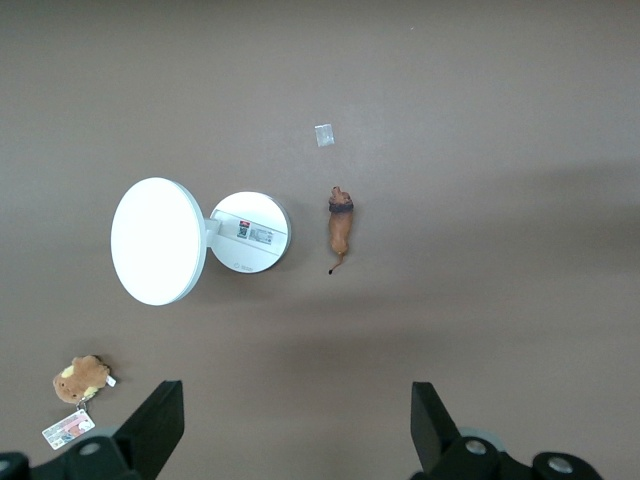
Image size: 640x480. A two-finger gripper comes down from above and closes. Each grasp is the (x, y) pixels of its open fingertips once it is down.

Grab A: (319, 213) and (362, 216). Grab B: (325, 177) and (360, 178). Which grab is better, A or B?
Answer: A

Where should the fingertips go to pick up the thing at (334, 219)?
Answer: [[323, 214], [358, 216]]

